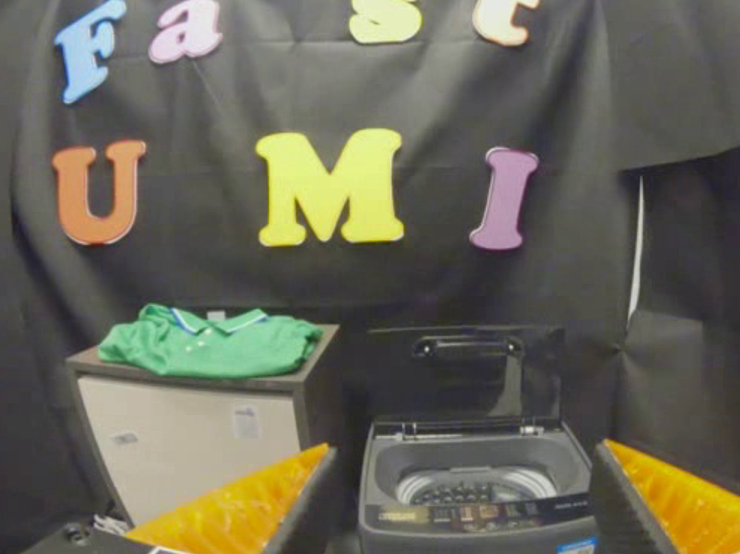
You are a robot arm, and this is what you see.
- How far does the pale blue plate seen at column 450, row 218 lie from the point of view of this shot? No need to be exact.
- No pale blue plate in view, so I can't say.
- What's the camera's distance to point column 486, row 253? No need to be exact.
- As far as I can tell, point column 486, row 253 is 120 centimeters from the camera.
- Need the closer of the folded green shirt and point column 387, row 121 to the camera.
- In this photo, of the folded green shirt and point column 387, row 121, the one closer to the camera is the folded green shirt.
